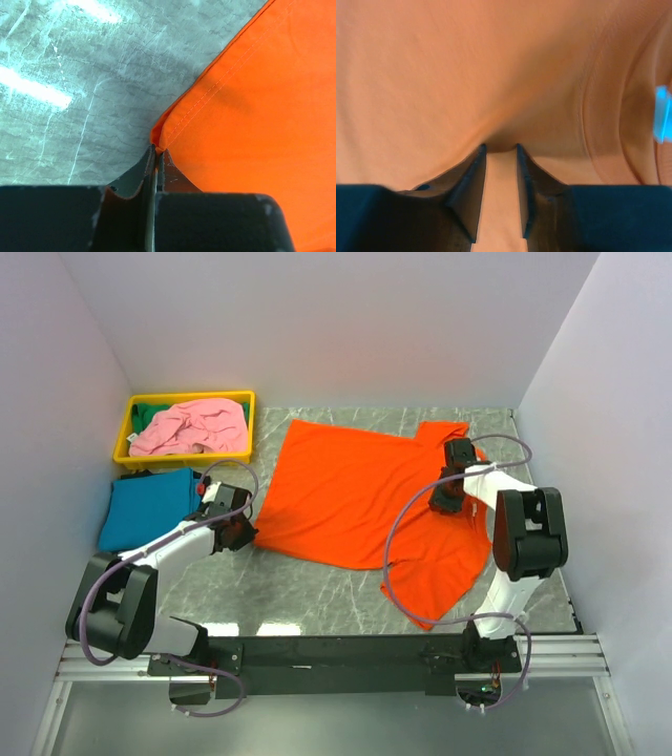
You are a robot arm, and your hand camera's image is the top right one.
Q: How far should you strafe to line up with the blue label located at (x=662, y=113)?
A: It's 3.9 inches right.
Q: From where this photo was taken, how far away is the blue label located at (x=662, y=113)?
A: That's 4.8 inches.
